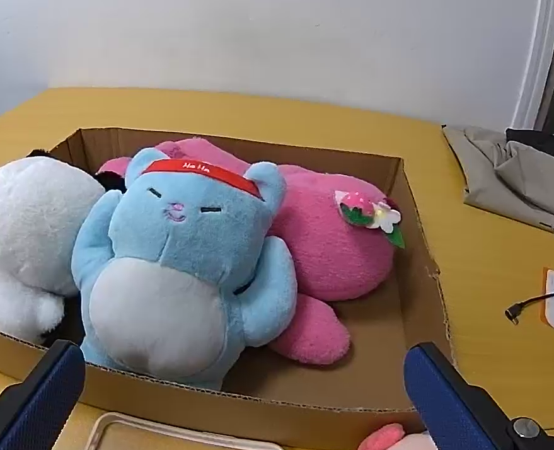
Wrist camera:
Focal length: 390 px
Q1. What's the camera's distance to the yellow table at (x=490, y=363) in meters? Leave out the unit.
A1. 0.334

Q2. Does the spot at pixel (x=414, y=94) fall at a range of less than 0.57 m from the camera?
A2. no

Q3. What's the camera's distance to the spot at pixel (x=281, y=28) in meters? Leave out the unit.
A3. 0.811

Q4. As seen in the photo, which lies farther from the camera: the spot at pixel (x=321, y=92) or the spot at pixel (x=320, y=293)?
A4. spot at pixel (x=321, y=92)

Q5. Depth comparison between the spot at pixel (x=506, y=91) and the spot at pixel (x=156, y=399): which is farther?
A5. spot at pixel (x=506, y=91)

